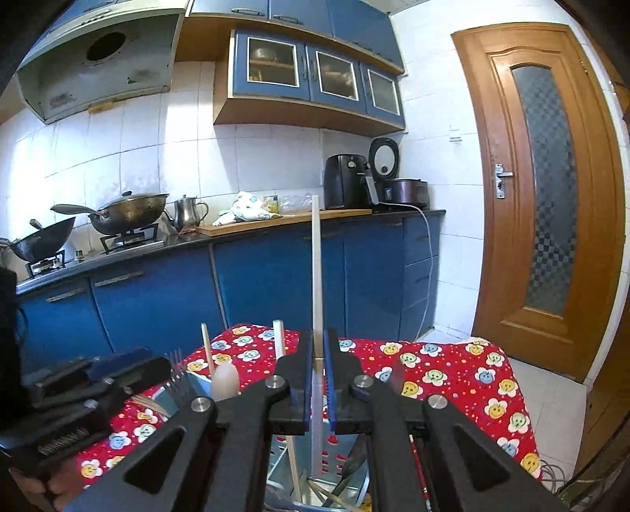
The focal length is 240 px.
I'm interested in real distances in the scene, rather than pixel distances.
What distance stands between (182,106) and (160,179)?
0.392 metres

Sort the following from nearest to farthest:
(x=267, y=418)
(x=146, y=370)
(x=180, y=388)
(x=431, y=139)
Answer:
1. (x=267, y=418)
2. (x=146, y=370)
3. (x=180, y=388)
4. (x=431, y=139)

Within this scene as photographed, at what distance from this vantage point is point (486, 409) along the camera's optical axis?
8.71 inches

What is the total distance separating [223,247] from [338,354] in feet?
2.020

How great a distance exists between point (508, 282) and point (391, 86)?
4.443ft

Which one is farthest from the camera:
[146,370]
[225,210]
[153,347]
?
[225,210]

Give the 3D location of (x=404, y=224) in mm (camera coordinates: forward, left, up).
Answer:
(1071, -416, 229)

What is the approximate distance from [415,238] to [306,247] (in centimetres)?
64.3

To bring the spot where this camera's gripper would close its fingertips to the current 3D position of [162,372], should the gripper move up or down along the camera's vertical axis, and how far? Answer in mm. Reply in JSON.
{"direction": "down", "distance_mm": 30}

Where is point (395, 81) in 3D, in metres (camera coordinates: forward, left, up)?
(1.149, -0.525, 1.257)

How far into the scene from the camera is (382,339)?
1160mm

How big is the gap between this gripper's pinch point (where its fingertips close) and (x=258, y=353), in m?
0.332

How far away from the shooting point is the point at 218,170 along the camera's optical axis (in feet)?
3.364

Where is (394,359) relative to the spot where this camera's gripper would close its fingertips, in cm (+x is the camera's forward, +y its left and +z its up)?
(23.8, -12.9, -10.7)

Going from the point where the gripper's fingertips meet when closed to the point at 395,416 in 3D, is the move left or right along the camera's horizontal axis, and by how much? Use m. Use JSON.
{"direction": "right", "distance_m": 0.023}

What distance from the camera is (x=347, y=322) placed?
0.984 m

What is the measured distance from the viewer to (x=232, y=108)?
819mm

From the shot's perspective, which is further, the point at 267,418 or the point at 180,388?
the point at 180,388

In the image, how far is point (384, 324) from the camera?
1.140 metres

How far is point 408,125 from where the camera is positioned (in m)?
1.249

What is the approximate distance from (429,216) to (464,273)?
0.402 m

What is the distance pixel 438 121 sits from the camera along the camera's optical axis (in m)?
1.078

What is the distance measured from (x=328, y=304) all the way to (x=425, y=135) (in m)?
1.174

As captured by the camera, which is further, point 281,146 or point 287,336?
point 281,146

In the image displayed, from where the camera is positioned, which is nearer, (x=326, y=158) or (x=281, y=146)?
(x=281, y=146)

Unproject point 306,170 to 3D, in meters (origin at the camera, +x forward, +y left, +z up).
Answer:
(1.282, 0.055, 0.584)

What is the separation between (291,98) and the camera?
0.840m
